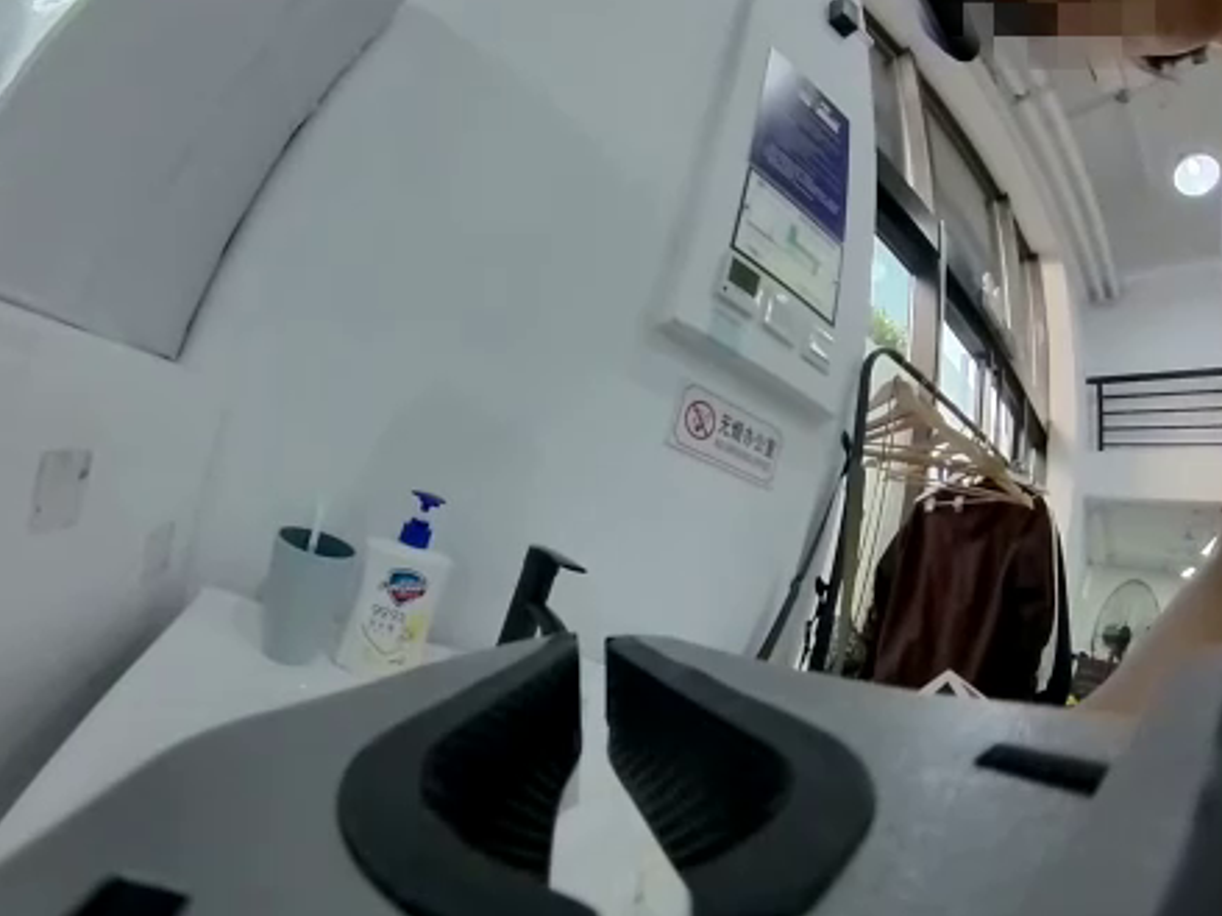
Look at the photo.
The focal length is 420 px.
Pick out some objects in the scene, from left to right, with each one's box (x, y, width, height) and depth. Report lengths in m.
- gray cup: [262, 526, 94, 139]; 0.335 m
- white soap dispenser bottle: [337, 490, 117, 189]; 0.386 m
- black faucet: [498, 546, 87, 100]; 0.448 m
- no smoking sign: [668, 384, 114, 103]; 0.704 m
- blue white wall poster: [732, 50, 117, 276]; 0.753 m
- black clothes rack: [813, 348, 184, 326]; 0.658 m

